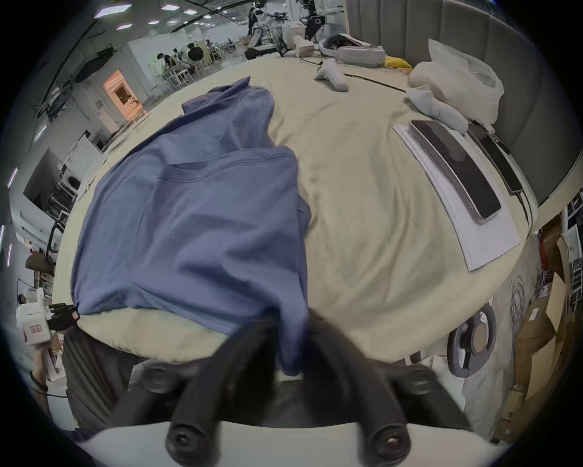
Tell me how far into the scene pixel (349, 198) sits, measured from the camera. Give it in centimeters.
Roughly 14.9 cm from the viewpoint.
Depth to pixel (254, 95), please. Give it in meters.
I'd say 0.250 m.
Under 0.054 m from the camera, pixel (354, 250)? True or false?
False.
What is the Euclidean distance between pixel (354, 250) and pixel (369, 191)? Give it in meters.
It's about 0.061 m.
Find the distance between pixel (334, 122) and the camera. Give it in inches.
Maybe 7.9 in.
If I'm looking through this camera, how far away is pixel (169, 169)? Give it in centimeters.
It's roughly 16.7 cm from the lens.
